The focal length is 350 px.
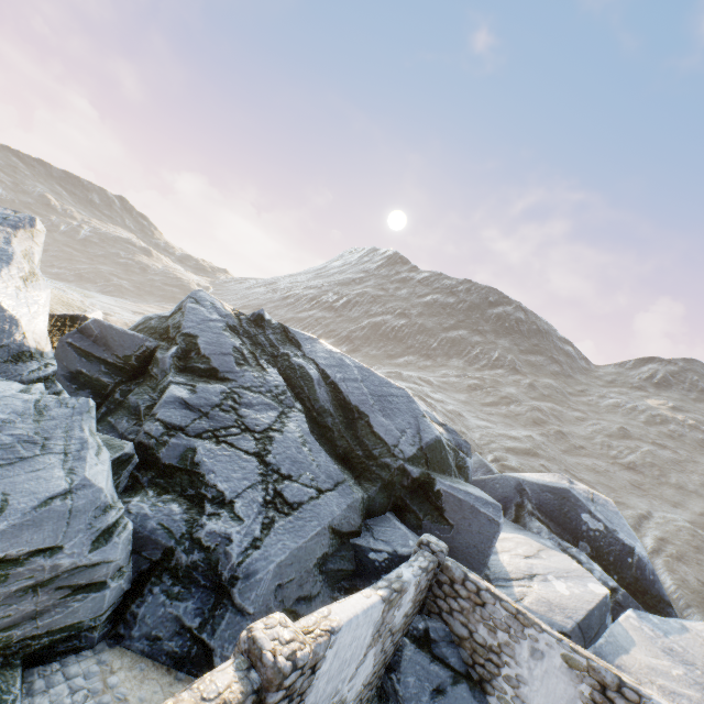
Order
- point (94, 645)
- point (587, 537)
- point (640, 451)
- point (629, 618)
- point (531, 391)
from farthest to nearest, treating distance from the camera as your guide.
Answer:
1. point (531, 391)
2. point (640, 451)
3. point (587, 537)
4. point (629, 618)
5. point (94, 645)

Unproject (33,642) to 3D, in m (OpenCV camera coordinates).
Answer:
(-5.19, 4.74, 5.73)

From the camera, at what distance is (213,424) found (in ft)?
32.2

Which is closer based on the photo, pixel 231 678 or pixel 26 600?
pixel 231 678

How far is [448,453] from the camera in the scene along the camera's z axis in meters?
14.4

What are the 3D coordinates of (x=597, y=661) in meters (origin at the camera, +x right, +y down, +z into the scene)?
(5.08, 6.40, 7.27)

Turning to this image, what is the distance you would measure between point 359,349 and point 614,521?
209 ft

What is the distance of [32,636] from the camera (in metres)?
5.61

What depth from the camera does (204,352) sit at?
39.7ft

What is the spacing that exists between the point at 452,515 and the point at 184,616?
7.74 m

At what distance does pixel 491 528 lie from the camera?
11.1 metres

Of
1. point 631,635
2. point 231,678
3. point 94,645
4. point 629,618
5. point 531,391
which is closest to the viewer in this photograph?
point 231,678

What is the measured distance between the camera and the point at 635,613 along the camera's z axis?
11086 mm

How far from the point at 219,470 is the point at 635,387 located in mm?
97438

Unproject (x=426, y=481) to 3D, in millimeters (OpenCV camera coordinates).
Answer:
(2472, 4303, 11719)

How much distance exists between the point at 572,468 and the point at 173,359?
44706mm

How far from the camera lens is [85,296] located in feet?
253

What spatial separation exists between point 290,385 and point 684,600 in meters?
30.8

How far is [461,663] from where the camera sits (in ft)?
26.7

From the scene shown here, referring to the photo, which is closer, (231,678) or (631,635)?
(231,678)

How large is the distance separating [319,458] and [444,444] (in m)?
6.23

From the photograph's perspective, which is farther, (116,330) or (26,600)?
(116,330)

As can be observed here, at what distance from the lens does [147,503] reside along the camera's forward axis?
7.90 metres
